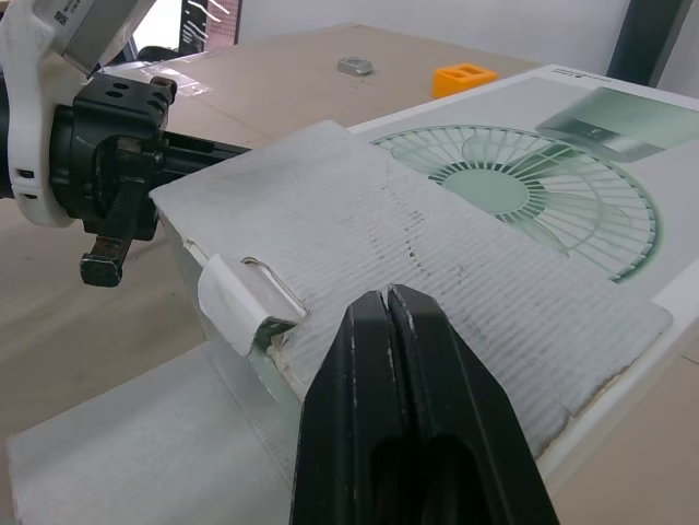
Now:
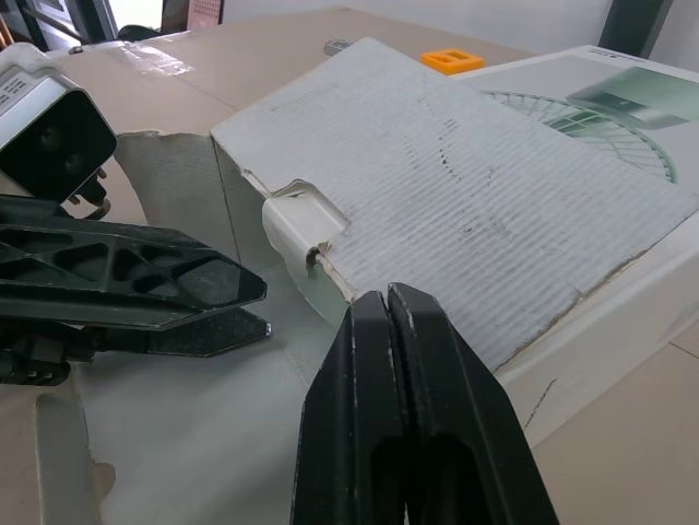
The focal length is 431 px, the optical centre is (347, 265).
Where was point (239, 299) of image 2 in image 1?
moved
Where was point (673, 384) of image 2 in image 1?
[652, 402]
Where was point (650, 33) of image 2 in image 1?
[662, 44]
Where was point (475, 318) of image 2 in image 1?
hidden
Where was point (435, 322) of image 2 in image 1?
on the gripper
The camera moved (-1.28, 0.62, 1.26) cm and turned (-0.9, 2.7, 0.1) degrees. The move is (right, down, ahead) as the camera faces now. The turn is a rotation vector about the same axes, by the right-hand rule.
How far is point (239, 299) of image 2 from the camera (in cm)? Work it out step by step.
Same point in image 1: it moved, so can't triangulate
Estimated depth ≈ 13.7 cm
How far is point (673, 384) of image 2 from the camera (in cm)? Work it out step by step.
Same point in image 1: (652, 402)
Lens distortion: too large to triangulate
Estimated depth ≈ 17.1 cm
